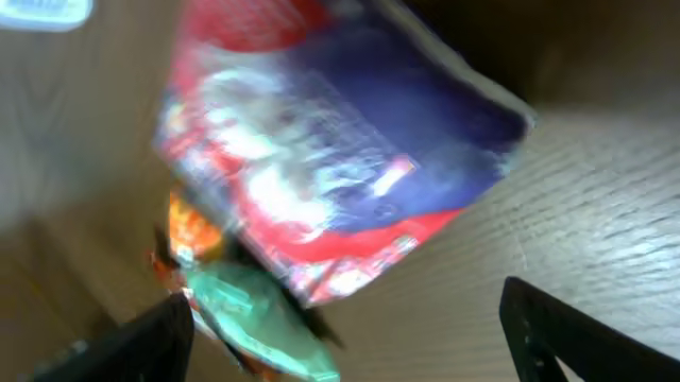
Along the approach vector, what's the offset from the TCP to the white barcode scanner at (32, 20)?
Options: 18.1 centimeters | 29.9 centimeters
18.1 centimeters
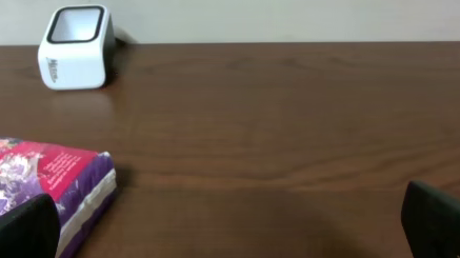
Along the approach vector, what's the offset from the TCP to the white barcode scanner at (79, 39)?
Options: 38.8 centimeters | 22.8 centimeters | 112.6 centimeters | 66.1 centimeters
38.8 centimeters
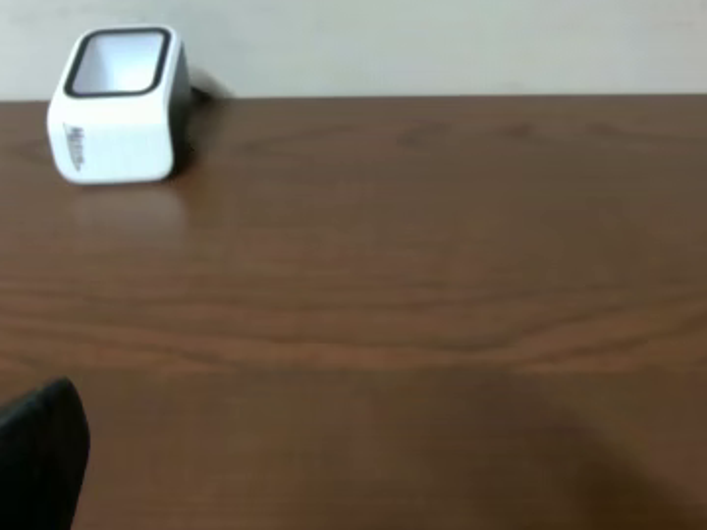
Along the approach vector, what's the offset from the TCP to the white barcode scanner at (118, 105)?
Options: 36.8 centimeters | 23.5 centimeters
36.8 centimeters
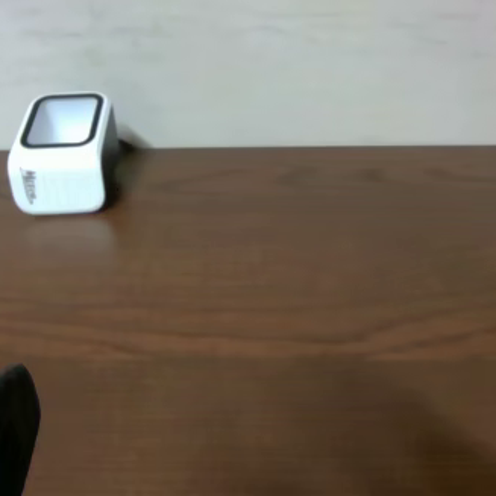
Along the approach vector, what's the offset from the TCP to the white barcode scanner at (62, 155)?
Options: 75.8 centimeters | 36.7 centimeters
36.7 centimeters
